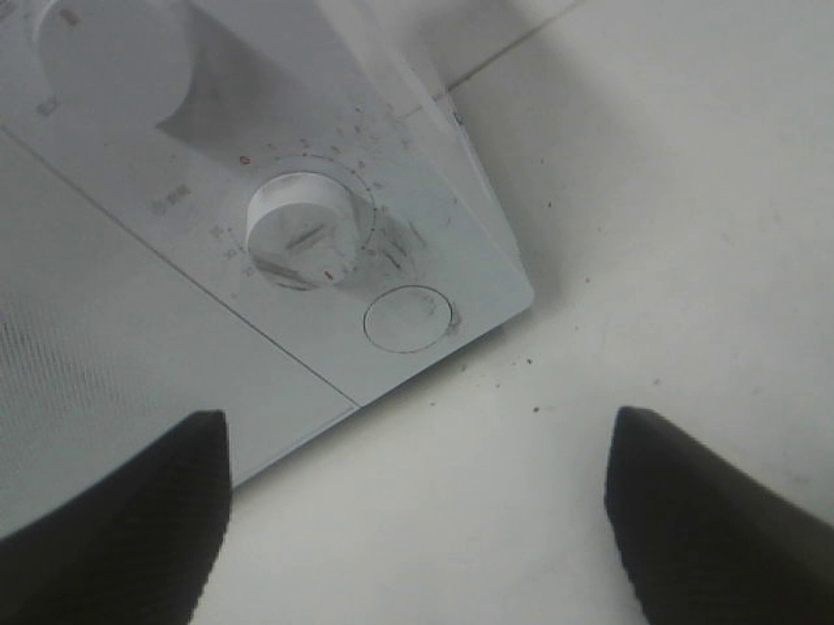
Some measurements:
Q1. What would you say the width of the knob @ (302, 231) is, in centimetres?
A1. roughly 3.5 centimetres

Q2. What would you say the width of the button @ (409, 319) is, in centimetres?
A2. roughly 3.5 centimetres

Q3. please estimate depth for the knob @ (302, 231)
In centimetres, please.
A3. It's about 20.5 centimetres away.

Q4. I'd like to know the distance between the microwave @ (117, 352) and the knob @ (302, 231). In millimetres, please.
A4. Estimated: 97 millimetres.

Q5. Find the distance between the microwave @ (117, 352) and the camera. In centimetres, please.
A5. The microwave @ (117, 352) sits about 24.7 centimetres away.

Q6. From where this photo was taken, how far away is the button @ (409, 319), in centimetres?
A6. Roughly 25.9 centimetres.

